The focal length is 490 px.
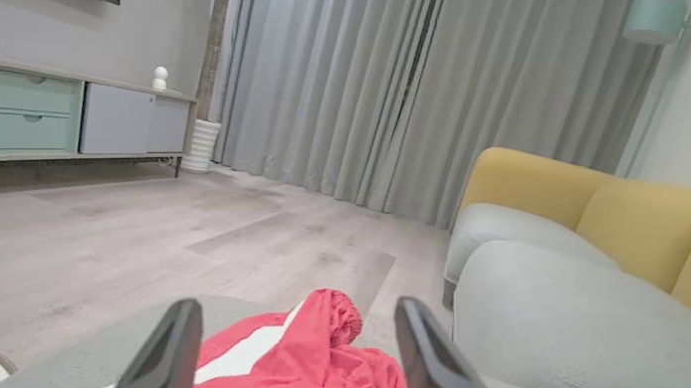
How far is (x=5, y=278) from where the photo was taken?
3.767 ft

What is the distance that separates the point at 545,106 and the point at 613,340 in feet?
10.11

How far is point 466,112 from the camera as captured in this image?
3688mm

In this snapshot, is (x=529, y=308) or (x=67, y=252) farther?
(x=67, y=252)

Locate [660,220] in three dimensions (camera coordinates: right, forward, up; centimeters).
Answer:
(111.2, 182.9, -9.9)

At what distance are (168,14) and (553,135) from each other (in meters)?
2.65

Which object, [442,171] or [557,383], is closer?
[557,383]

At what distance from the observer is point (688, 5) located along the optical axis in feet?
10.81

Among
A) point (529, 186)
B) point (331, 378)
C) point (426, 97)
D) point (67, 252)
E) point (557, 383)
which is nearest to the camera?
point (331, 378)

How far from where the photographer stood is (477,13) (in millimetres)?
3644

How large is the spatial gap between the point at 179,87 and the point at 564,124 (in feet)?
8.63

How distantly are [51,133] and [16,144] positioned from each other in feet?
0.56

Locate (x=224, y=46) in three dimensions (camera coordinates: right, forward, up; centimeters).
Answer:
(-92.3, 384.5, 111.2)

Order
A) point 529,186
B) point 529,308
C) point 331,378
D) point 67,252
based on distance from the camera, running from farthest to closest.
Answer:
point 529,186, point 67,252, point 529,308, point 331,378

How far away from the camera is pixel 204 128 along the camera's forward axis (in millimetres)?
3295

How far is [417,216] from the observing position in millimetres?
3780

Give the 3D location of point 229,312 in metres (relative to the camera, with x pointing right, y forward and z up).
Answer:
(-0.122, 0.495, -0.125)

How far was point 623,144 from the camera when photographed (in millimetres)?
3528

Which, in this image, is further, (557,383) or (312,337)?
(557,383)

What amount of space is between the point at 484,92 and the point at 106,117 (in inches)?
99.69

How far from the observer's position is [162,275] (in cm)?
144.4

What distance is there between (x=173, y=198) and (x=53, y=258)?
1.11 meters

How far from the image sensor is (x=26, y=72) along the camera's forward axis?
175.1 centimetres
